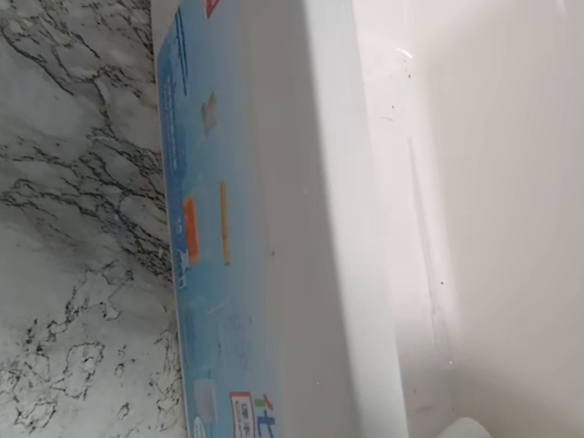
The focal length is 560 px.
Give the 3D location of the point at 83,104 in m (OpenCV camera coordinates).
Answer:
(-0.097, -0.048, 0.272)

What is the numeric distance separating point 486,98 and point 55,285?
26.2 centimetres

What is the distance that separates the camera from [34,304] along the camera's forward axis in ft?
0.784

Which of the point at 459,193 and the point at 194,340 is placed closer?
the point at 194,340

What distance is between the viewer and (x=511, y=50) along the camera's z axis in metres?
0.336

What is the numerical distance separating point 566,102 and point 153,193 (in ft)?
0.727

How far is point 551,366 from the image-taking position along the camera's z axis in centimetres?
30.4

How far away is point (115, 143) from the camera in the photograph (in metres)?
0.276

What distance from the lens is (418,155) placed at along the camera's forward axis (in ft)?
1.246

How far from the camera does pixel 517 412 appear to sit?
32.1cm

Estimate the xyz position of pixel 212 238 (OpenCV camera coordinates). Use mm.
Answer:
(-29, 8, 212)

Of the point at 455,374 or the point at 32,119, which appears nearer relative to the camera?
the point at 32,119

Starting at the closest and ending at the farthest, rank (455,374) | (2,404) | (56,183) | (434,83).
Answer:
(2,404)
(56,183)
(455,374)
(434,83)

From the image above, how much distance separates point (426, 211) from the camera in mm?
372

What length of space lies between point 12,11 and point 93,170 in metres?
0.073

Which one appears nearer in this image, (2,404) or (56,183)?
(2,404)

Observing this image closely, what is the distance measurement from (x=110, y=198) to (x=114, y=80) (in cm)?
5.6

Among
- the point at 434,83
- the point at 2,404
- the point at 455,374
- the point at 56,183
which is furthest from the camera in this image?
the point at 434,83

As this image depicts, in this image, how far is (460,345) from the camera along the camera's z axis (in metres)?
0.357

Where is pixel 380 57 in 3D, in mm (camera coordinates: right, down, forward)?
(59, -96, 380)

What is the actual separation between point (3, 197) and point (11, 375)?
0.070 meters

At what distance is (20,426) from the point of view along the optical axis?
0.224 meters

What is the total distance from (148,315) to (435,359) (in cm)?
18.5
